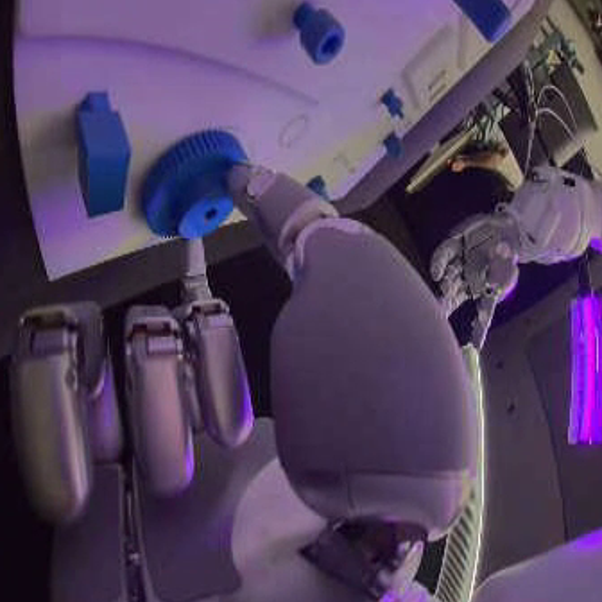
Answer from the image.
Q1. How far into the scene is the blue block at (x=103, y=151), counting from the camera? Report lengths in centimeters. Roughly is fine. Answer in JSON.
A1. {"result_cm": 4}

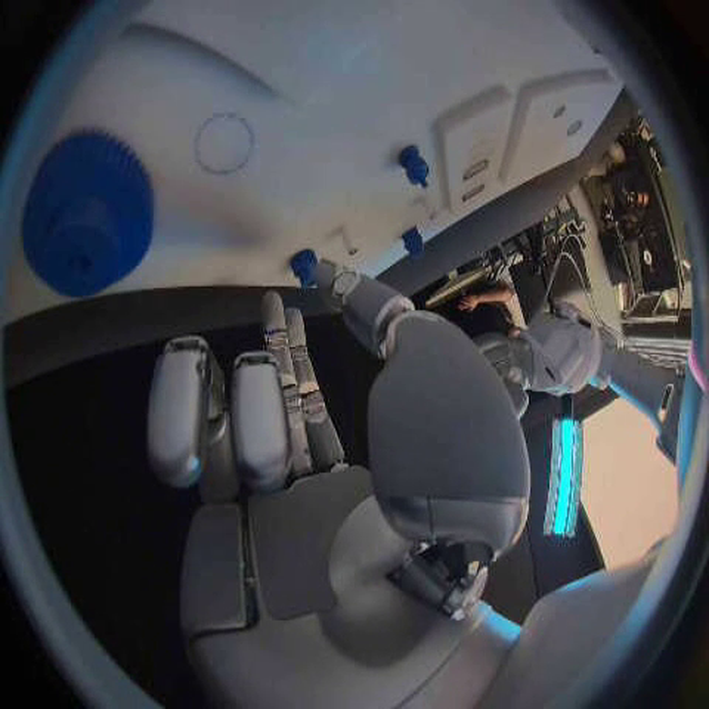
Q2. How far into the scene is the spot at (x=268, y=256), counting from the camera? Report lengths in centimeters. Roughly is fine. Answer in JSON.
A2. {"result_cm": 13}

